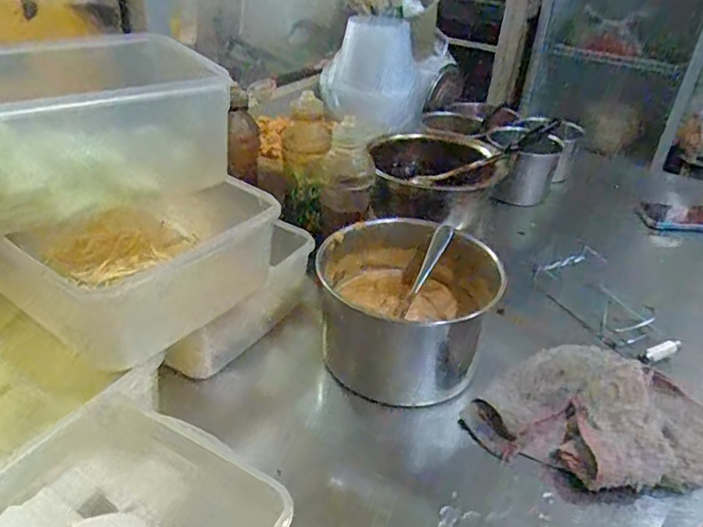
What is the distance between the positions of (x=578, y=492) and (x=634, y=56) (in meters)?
1.561

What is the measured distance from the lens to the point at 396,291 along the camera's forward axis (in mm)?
679

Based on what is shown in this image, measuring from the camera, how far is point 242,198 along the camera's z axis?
0.583 metres

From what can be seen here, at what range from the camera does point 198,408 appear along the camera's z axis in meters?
0.574

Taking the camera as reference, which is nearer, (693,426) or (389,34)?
(693,426)

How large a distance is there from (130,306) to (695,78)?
7.181 feet

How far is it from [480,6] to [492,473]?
1346 millimetres

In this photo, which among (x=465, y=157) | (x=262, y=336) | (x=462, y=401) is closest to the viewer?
(x=462, y=401)

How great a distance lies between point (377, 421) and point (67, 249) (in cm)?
37.3

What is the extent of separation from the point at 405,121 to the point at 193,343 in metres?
0.729

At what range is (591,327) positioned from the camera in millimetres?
715

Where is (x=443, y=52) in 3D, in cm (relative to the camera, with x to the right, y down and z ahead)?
(19.7, -45.4, 121.1)

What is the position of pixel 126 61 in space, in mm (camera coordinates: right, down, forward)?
(-253, -228, 635)

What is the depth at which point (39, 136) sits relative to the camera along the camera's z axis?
54.6 cm

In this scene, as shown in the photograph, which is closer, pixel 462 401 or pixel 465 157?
pixel 462 401

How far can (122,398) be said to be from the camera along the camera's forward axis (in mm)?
445

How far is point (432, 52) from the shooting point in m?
1.208

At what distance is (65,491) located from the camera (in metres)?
0.403

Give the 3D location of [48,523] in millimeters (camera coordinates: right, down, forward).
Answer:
(-206, 176, 383)

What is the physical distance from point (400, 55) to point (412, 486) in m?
0.831

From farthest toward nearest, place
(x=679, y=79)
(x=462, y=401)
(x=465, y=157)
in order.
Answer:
(x=679, y=79), (x=465, y=157), (x=462, y=401)

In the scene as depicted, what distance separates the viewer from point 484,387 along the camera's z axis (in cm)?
58.7
